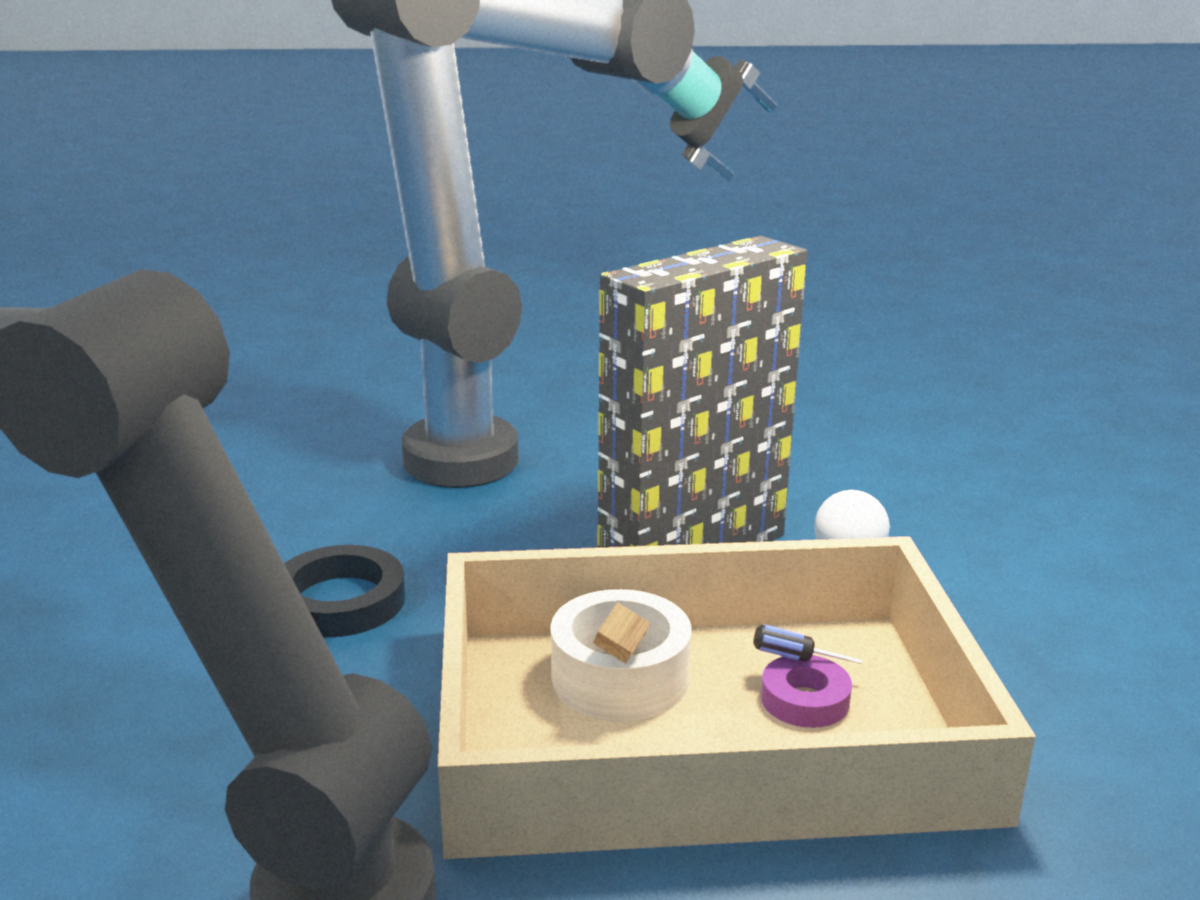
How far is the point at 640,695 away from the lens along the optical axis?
91.2 cm

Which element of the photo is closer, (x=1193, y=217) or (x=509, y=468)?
(x=509, y=468)

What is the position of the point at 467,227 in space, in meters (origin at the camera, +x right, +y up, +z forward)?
(-0.126, 0.211, 1.177)

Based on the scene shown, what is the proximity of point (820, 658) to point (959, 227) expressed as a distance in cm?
141.9

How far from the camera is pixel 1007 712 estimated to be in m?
0.82

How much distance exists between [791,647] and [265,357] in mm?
905

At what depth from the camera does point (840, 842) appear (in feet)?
2.67

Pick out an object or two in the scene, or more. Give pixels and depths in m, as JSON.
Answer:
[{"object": "screwdriver", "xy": [790, 644], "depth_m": 0.946}, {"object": "ball", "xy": [851, 517], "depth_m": 1.097}]

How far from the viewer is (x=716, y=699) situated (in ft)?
3.10

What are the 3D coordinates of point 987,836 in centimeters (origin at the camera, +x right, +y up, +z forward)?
(25.6, -25.5, 81.9)

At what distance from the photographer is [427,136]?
44.09 inches

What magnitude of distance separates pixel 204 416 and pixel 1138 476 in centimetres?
100.9

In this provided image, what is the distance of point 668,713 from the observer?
929 mm

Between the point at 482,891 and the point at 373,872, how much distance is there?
8.7cm

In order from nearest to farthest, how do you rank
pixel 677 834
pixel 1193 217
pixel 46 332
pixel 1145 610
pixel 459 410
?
pixel 46 332 < pixel 677 834 < pixel 1145 610 < pixel 459 410 < pixel 1193 217

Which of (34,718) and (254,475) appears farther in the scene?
(254,475)

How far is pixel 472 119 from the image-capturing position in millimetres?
3052

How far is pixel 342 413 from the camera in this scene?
143.3 cm
